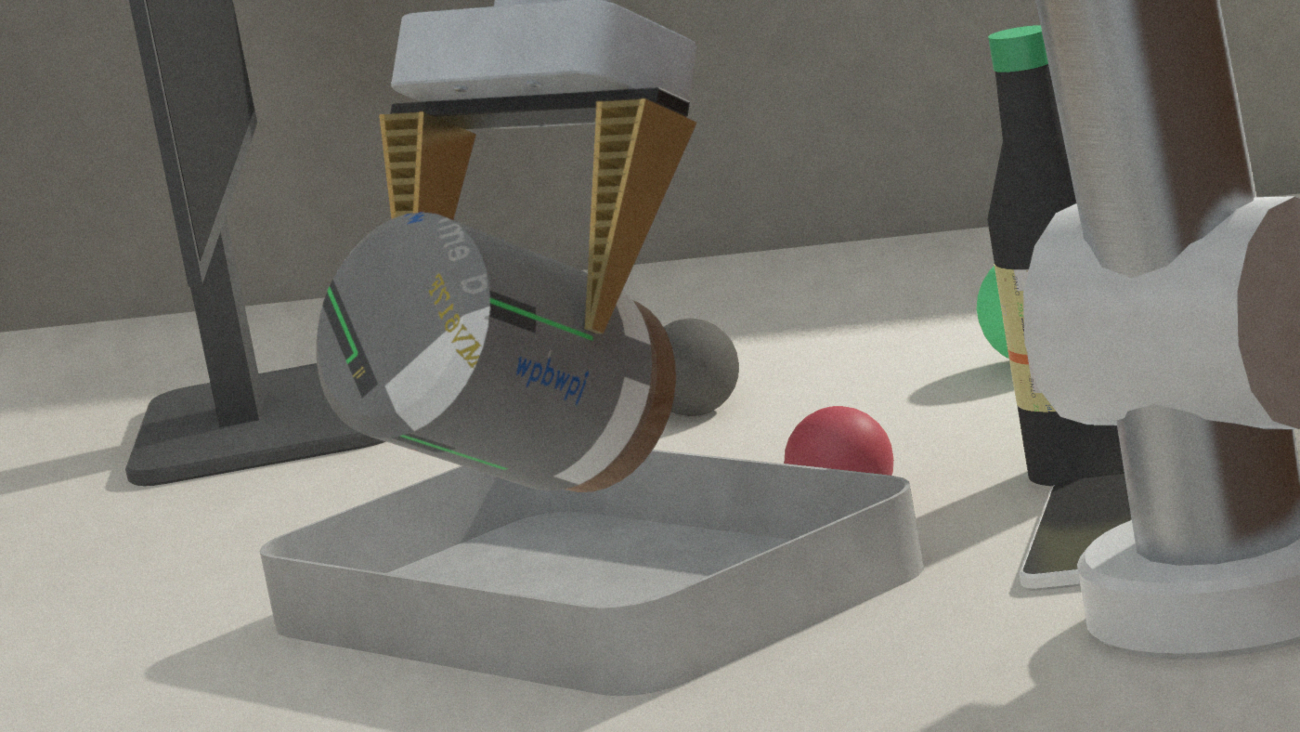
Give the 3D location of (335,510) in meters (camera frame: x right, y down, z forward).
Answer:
(-0.178, 0.082, 2.234)

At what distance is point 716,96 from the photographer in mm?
2700

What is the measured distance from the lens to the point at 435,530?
6.871ft

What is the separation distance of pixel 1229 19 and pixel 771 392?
46.7 cm

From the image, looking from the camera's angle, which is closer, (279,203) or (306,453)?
(306,453)

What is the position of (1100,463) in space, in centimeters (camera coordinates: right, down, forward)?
(23.0, 4.9, 201.3)

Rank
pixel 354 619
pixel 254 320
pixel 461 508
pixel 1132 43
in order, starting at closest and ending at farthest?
pixel 1132 43
pixel 354 619
pixel 461 508
pixel 254 320

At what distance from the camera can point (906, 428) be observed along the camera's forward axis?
2187 millimetres

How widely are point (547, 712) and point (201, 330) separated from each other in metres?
0.688

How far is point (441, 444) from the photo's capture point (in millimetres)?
1349

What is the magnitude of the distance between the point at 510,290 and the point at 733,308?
122.7 cm

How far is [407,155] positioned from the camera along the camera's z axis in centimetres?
142.8

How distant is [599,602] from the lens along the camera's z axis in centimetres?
195.3

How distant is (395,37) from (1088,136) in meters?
1.134

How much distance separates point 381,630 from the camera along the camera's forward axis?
6.355 feet

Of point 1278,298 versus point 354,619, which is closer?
point 1278,298

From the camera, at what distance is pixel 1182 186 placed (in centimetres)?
168.7
